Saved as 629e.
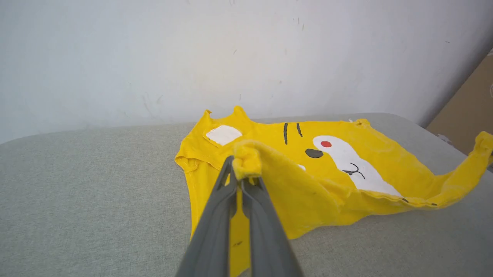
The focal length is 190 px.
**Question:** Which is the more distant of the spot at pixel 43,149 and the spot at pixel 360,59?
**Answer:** spot at pixel 360,59

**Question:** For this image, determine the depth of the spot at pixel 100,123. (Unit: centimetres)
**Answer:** 50.1

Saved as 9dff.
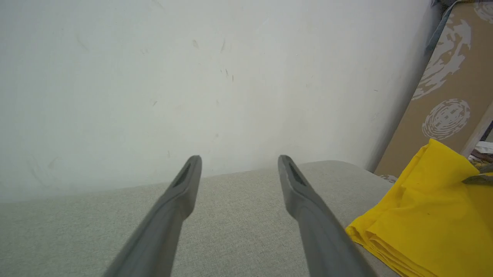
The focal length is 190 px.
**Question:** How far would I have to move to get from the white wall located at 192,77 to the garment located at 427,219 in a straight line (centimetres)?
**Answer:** 47.1

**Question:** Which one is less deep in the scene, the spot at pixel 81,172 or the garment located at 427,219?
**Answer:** garment located at 427,219

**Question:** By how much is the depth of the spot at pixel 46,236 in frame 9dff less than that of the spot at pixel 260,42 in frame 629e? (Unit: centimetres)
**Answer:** 26.9

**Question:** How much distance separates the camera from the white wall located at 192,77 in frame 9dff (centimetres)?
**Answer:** 42.5

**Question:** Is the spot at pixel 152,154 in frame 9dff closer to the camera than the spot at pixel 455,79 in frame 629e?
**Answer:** yes

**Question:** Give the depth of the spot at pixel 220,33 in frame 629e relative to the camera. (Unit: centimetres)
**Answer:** 44.9

